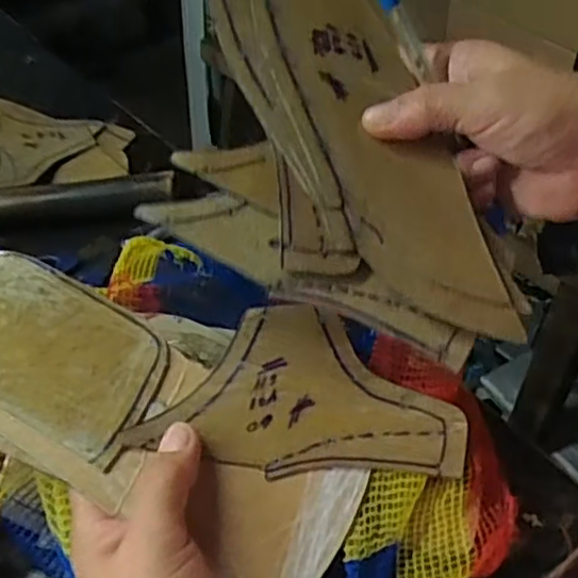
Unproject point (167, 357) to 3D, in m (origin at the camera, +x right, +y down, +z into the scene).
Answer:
(-0.053, 0.030, 0.308)

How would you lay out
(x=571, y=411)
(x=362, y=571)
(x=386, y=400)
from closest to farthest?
(x=362, y=571)
(x=386, y=400)
(x=571, y=411)

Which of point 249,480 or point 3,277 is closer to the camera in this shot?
point 249,480

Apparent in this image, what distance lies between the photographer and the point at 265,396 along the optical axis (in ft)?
0.99

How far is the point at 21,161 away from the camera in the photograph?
564 mm

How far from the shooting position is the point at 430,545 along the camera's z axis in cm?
28.3

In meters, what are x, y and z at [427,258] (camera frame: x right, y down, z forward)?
(0.059, -0.013, 0.296)

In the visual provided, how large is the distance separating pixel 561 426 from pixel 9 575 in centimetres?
70.2

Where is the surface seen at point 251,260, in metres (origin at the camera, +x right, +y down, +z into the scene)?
(-0.015, -0.011, 0.289)

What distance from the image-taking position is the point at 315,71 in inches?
12.82

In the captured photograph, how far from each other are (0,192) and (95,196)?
0.225 ft

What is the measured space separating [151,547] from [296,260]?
0.410 ft

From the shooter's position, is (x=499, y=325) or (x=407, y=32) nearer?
(x=499, y=325)

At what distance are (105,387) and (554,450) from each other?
684 millimetres

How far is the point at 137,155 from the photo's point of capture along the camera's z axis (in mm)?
564

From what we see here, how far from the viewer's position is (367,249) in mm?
296

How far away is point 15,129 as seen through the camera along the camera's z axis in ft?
1.98

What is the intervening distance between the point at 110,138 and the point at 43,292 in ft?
0.95

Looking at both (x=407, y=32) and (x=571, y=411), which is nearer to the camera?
(x=407, y=32)

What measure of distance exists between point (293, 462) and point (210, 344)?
11.3cm

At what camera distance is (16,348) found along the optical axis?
30.5cm

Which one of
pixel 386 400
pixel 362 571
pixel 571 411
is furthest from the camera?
pixel 571 411

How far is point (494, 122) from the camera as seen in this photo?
0.30 meters
